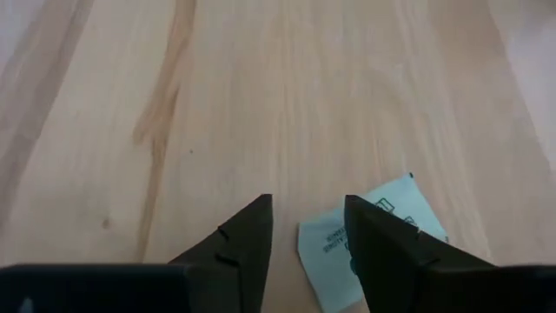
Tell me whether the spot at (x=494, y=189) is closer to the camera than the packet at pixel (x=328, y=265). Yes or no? No
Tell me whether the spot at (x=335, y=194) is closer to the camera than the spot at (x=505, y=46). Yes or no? Yes
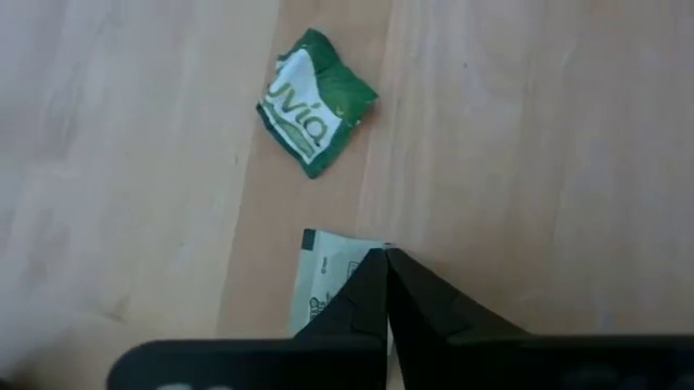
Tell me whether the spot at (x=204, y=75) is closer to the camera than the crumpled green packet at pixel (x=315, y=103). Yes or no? No
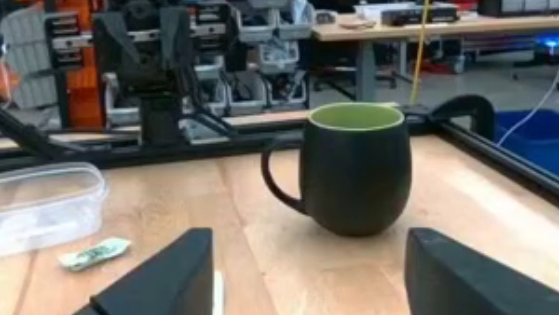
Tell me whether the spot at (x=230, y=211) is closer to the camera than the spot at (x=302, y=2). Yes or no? Yes
